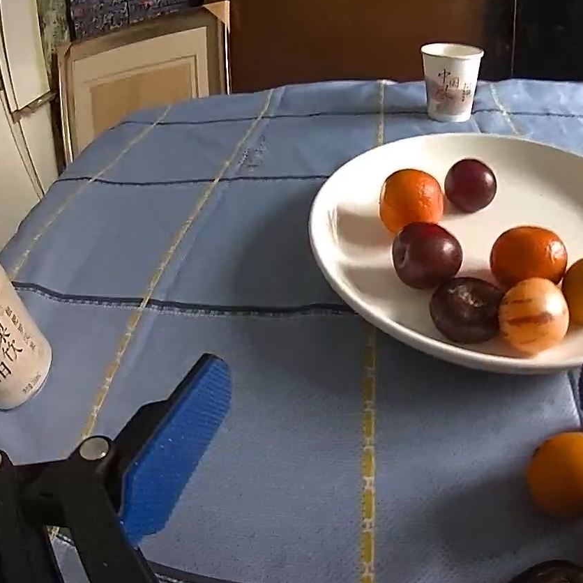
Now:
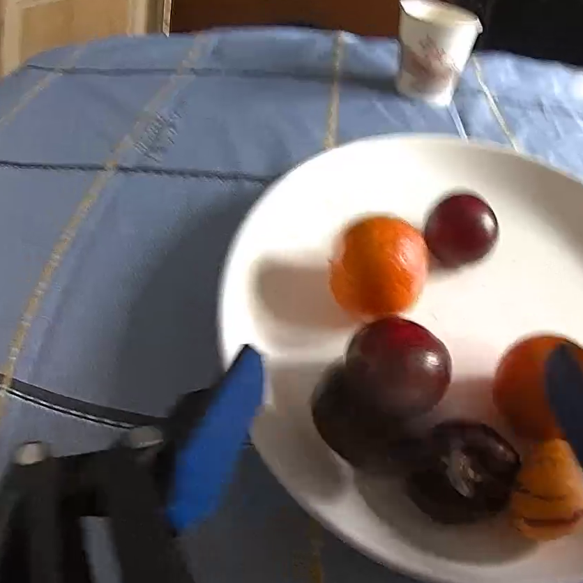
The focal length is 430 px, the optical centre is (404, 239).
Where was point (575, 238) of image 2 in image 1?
[565, 191]
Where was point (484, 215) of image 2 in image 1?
[485, 173]
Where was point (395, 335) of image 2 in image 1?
[420, 229]
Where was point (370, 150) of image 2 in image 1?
[404, 145]
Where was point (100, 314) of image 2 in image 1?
[220, 258]
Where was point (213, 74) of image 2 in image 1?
[284, 118]
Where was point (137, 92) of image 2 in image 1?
[226, 133]
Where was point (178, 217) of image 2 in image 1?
[273, 203]
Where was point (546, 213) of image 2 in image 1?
[541, 177]
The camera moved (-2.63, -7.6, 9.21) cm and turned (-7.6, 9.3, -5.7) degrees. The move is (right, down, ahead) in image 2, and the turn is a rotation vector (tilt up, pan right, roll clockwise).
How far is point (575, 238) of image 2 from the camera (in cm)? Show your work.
Match in image 1: (565, 191)
Lens distortion: too large to triangulate
Estimated depth ≈ 26.5 cm
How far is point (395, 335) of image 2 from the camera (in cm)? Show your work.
Match in image 1: (420, 229)
Lens distortion: small
Without the rotation = (420, 229) rotated by (7.6, -9.3, 5.7) degrees = (354, 169)
Disparity in y = 169 − 335 = -166 px
Pixels from centre = 169 − 239 = -70 px
Depth = (focal length × move down − pixels from centre × move ahead) / disparity = (430 × (-7.6) − (-70) × 9.21) / (-166) = (-3268 − (-644.7)) / (-166) = -2623.3 / (-166) = 15.8 cm
